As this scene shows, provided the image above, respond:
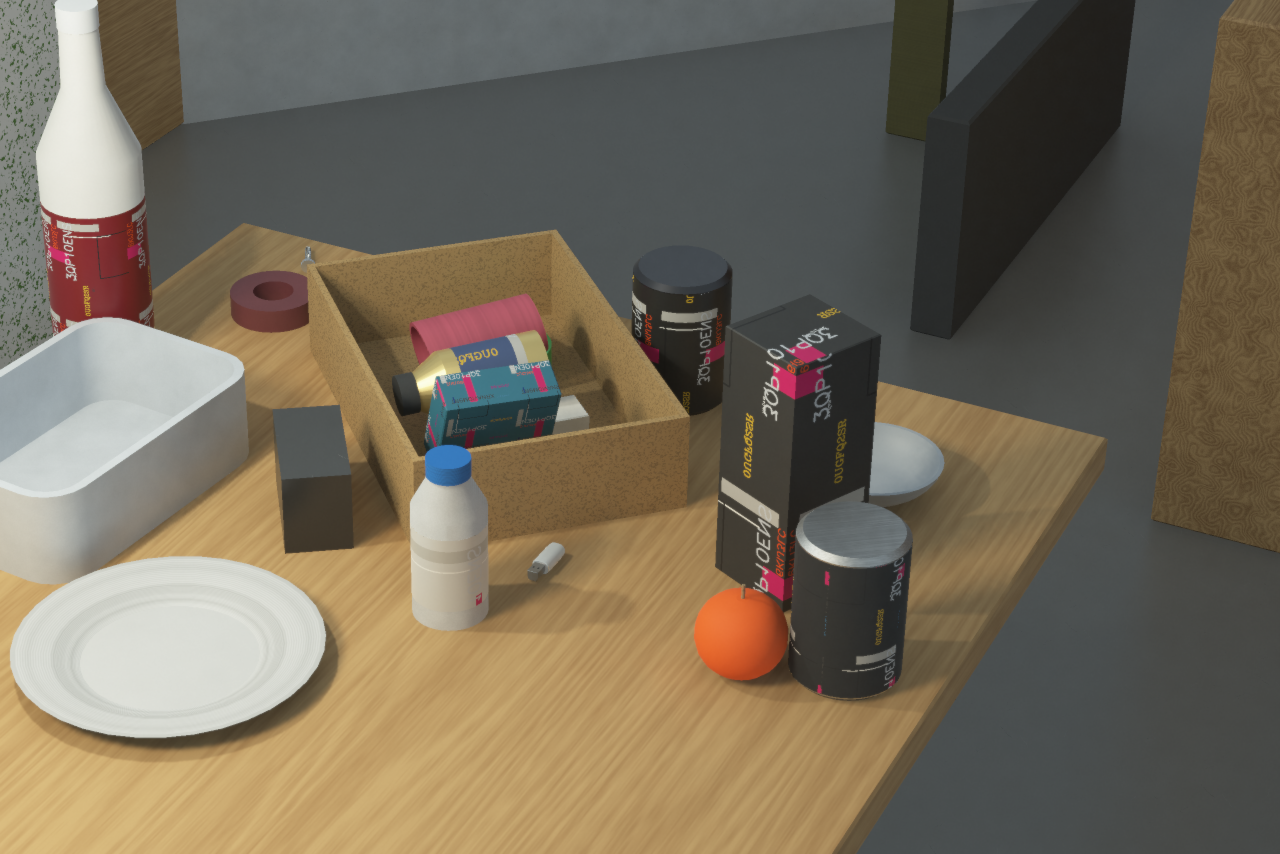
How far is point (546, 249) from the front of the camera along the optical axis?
221.5cm

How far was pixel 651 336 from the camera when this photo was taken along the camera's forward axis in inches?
82.27

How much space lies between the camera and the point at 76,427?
2.082 metres

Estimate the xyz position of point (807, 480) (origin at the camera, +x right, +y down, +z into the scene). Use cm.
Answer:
(11.0, 3.5, 185.8)

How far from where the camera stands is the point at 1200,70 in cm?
503.9

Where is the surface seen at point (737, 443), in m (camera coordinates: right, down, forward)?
(0.065, 0.011, 1.880)

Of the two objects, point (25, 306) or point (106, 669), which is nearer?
point (106, 669)

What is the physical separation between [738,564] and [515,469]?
16.7 centimetres

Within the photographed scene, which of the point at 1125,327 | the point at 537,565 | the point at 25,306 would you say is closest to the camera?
the point at 537,565

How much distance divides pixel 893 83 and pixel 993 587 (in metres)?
2.882

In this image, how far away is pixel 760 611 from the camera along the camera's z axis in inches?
71.25

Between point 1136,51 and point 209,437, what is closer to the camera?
point 209,437

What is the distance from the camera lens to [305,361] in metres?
2.179

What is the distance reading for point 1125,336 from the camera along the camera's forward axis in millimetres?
4192

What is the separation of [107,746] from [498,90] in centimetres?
323.3

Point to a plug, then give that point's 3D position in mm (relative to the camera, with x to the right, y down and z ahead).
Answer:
(545,561), at (-65, 92, 1931)

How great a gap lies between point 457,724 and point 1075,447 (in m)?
0.562

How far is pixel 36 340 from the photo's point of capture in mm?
2447
